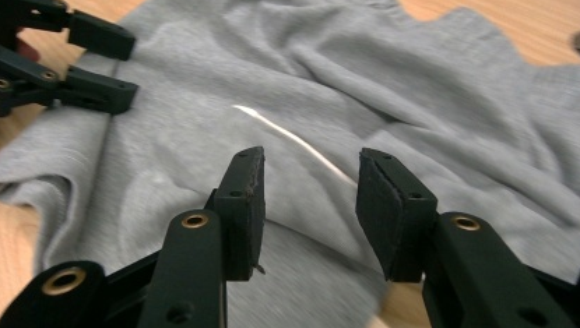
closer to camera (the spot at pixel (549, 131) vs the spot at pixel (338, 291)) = spot at pixel (338, 291)
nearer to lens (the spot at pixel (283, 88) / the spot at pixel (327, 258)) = spot at pixel (327, 258)
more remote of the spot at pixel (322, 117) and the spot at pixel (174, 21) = spot at pixel (174, 21)
